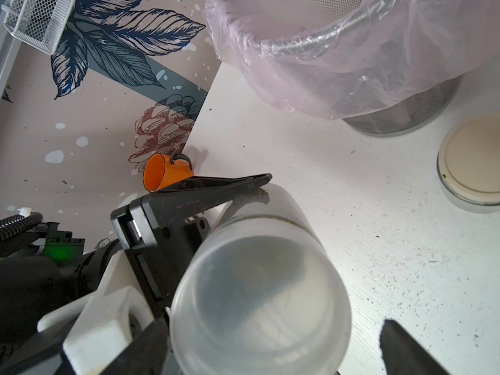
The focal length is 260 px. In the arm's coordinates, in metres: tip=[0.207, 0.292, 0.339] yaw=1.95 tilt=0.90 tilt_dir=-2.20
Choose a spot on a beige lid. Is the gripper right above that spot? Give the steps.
Beige lid: at (492, 157)
Spot straight below the gripper: (404, 280)
Gap right in the picture ≈ 0.101 m
Gap up in the picture ≈ 0.110 m
Picture right, in the arm's axes = (cos(yaw), sin(yaw)) = (cos(1.95), sin(1.95)) = (-0.370, 0.929)
Picture up, in the arm's axes = (-sin(yaw), cos(yaw)) = (-0.929, -0.370)
Move = gap right × picture right + gap up × picture up = 0.101 × (-0.370, 0.929) + 0.110 × (-0.929, -0.370) = (-0.140, 0.053) m
Target = tip + move = (0.207, 0.292) + (-0.140, 0.053) = (0.067, 0.345) m
Length of the move = √((-0.140)² + 0.053²) = 0.150 m
Lined up (within 0.02 m)? 0.150 ≥ 0.02, so no
